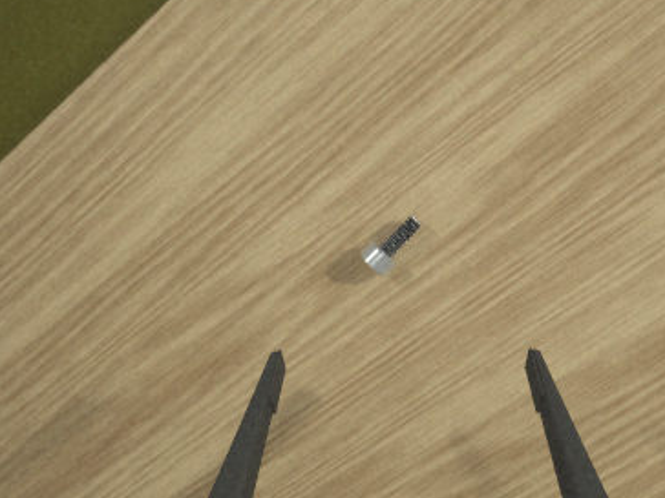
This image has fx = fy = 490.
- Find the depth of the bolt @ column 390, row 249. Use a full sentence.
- The bolt @ column 390, row 249 appears at a camera distance of 21.1 centimeters.
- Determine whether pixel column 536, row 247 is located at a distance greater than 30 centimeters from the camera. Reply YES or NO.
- NO.
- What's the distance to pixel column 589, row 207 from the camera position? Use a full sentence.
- The depth of pixel column 589, row 207 is 19.8 centimeters.
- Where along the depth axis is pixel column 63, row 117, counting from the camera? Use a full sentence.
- Pixel column 63, row 117 sits 27.1 centimeters from the camera.
